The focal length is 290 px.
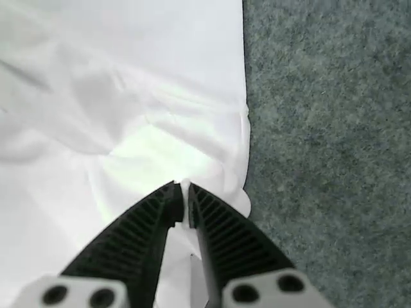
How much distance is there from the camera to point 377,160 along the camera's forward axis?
180mm

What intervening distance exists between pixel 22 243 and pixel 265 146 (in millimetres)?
154

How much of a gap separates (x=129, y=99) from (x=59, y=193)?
6.6cm

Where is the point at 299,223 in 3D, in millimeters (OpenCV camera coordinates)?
(61, 46, 183)

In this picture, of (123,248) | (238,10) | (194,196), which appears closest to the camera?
(123,248)

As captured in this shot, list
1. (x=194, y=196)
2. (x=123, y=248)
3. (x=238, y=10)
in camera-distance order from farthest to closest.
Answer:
(x=238, y=10) > (x=194, y=196) > (x=123, y=248)

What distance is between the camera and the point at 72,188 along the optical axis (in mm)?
164

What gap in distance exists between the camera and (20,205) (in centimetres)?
17.0

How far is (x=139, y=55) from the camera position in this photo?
160mm

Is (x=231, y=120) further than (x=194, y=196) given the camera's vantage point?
Yes

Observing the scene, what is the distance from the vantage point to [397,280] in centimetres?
19.6

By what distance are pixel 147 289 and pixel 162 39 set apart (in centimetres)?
12.5

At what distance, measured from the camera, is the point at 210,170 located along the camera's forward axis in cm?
16.2

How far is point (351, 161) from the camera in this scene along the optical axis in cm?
17.9

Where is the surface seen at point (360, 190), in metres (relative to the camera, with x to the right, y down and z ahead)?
(0.098, 0.025, 0.182)

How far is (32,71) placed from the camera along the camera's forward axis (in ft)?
0.517

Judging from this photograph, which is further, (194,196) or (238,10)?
(238,10)

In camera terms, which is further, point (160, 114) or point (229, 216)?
point (160, 114)

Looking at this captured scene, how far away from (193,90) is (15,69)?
96 millimetres

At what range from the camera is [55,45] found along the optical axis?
0.513 ft

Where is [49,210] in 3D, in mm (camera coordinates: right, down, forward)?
(-87, 34, 166)

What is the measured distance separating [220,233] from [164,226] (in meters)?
0.024

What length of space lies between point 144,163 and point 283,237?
0.098 m
